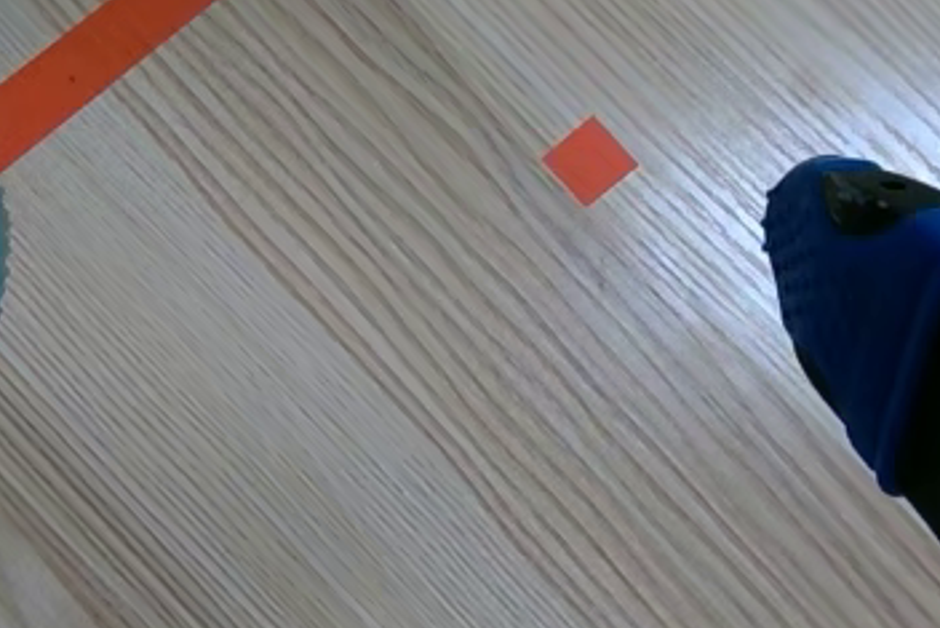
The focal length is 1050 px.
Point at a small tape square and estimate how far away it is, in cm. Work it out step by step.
Location: (591, 161)
Endpoints: (561, 184), (615, 140)
Size in pixels = sqrt((615 - 561)^2 + (184 - 140)^2) = 70 px
Physical size: about 2.0 cm
Distance = focal length * physical size / size in pixels = 1050 * 2.0 / 70 = 30.0 cm
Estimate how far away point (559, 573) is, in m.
0.270
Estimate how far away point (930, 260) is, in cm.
9.0
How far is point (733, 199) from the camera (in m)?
0.299
